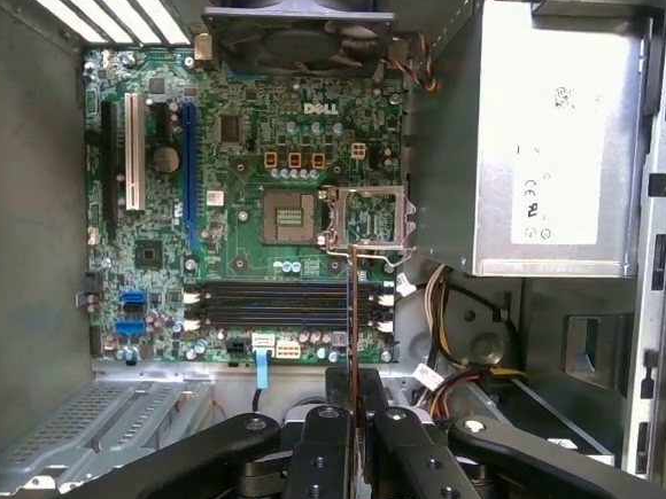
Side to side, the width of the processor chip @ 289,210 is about 4 centimetres.
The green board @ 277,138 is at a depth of 35 centimetres.
